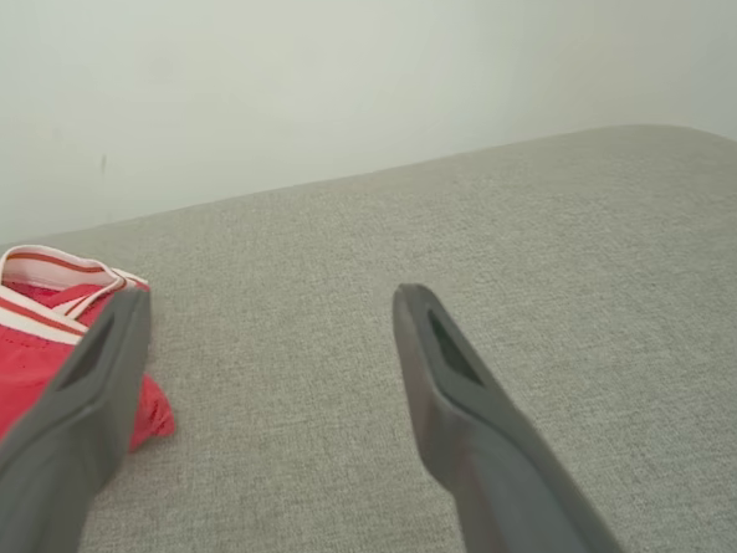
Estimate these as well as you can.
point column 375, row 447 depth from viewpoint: 8.7 in
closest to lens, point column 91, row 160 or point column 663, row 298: point column 663, row 298
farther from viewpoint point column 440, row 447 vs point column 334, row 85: point column 334, row 85
